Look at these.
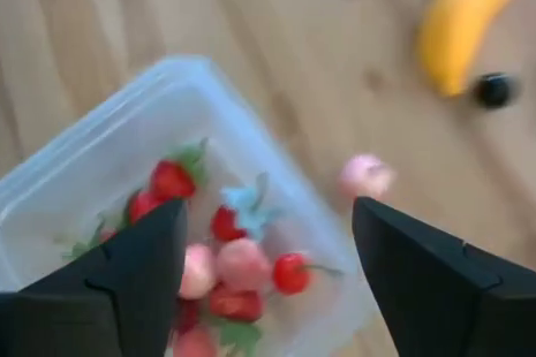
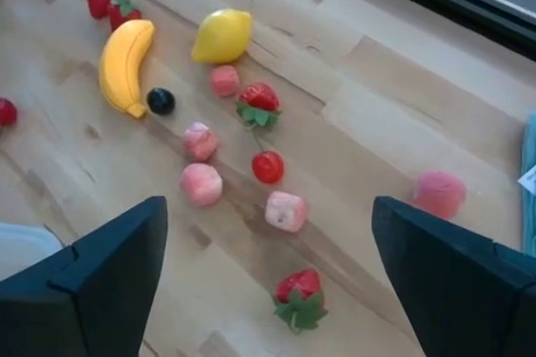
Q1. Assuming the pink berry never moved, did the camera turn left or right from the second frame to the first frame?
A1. left

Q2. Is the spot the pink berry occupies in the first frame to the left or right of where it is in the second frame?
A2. right

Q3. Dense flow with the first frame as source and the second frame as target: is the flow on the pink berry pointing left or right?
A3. left

